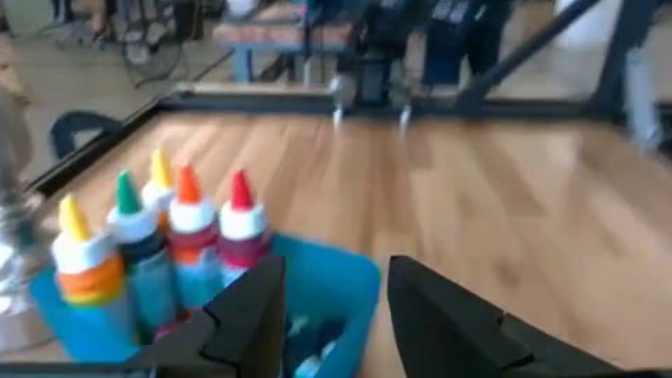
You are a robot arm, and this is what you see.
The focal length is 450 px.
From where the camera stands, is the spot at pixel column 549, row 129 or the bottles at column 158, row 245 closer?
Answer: The bottles at column 158, row 245 is the nearer one.
